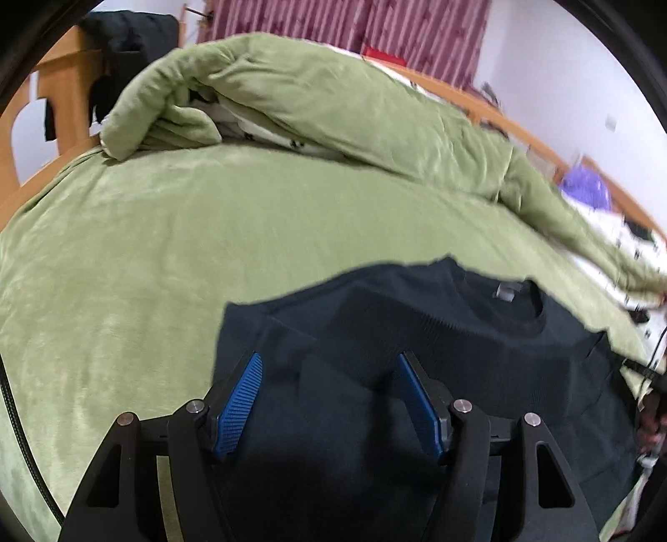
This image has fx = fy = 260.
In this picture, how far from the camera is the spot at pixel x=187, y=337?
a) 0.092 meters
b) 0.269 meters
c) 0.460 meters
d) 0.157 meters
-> d
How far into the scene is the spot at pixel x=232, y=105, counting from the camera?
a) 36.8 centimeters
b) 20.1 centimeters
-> a
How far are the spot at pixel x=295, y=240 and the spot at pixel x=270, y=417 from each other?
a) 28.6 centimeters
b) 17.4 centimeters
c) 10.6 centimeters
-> b
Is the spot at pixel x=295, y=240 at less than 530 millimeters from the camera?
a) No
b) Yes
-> b
